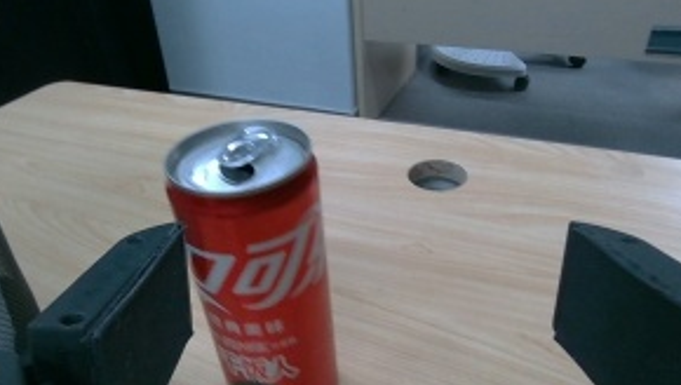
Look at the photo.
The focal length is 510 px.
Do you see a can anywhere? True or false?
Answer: true
